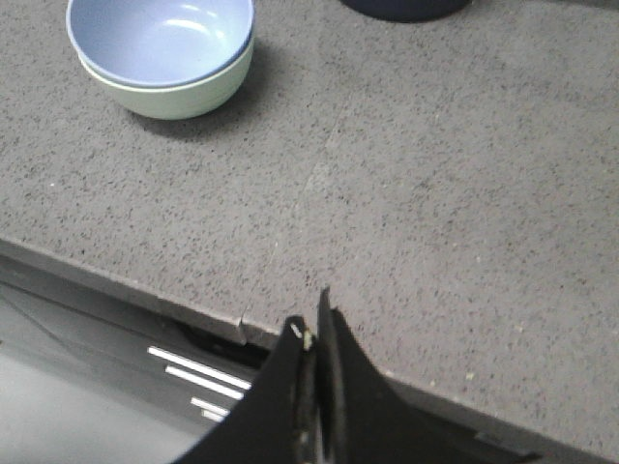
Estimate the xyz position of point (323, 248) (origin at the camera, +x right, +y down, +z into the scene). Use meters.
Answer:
(0.012, 0.019, 0.328)

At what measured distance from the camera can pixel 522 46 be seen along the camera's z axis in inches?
17.51

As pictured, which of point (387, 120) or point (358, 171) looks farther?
point (387, 120)

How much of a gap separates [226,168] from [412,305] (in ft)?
0.563

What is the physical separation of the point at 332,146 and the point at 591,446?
25.5 centimetres

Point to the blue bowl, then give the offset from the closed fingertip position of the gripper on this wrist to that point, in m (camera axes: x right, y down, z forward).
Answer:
(160, 40), offset (-0.130, -0.189, 0.302)

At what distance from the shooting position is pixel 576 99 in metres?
0.407

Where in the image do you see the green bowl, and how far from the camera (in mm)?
(189, 92), 339 mm

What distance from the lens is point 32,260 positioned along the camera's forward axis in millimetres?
341

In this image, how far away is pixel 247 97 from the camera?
16.09 inches

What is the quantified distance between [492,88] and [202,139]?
0.824 ft

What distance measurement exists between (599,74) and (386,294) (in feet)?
0.966

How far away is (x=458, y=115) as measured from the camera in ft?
1.302

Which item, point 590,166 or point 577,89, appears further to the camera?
point 577,89

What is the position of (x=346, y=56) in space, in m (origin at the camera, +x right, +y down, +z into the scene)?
(0.037, -0.150, 0.438)

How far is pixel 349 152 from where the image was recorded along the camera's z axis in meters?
0.376

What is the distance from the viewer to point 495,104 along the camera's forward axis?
404 millimetres

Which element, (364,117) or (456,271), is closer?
(456,271)

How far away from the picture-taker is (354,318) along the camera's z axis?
11.82 inches
